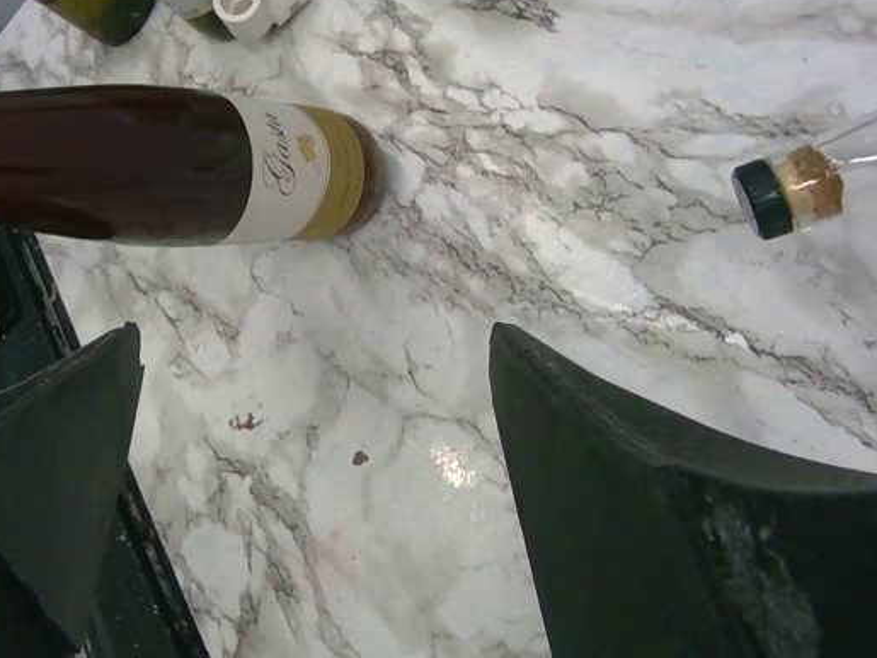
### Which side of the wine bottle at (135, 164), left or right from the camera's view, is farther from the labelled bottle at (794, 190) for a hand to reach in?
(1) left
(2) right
(1)

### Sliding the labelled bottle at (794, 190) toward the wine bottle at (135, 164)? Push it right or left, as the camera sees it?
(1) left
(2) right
(1)

